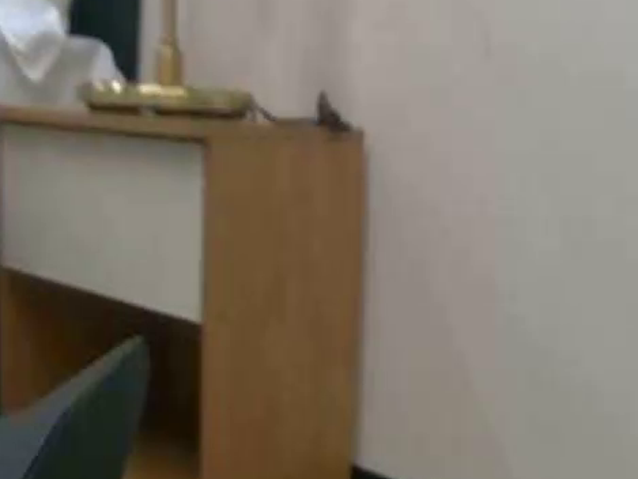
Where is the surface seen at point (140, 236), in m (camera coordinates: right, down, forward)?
(-0.199, -0.003, 0.770)

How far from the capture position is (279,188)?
81.1cm

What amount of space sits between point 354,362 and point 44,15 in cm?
63.3

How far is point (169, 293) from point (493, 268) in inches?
16.58

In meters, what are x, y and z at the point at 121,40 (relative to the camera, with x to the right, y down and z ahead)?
(-0.345, -0.263, 1.210)

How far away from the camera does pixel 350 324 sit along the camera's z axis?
38.14 inches

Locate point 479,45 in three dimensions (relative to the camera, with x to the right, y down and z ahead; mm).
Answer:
(214, -193, 880)

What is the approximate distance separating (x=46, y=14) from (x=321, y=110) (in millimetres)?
466

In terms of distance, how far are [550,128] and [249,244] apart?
0.392 meters

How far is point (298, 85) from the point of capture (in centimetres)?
104.7

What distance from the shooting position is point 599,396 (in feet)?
2.685

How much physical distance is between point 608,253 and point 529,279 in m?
0.103

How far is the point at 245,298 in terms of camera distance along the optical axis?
77.6 centimetres

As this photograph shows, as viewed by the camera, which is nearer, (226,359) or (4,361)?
(226,359)

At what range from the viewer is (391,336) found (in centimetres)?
98.3

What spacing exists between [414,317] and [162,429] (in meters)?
0.420

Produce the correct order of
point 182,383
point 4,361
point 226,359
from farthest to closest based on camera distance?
point 182,383, point 4,361, point 226,359

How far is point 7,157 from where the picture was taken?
2.956 ft

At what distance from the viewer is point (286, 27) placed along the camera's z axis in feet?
3.454

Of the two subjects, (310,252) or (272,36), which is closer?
(310,252)

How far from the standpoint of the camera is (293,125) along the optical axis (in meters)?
0.851

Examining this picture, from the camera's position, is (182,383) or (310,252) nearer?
(310,252)

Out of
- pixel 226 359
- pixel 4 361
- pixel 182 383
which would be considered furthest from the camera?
pixel 182 383
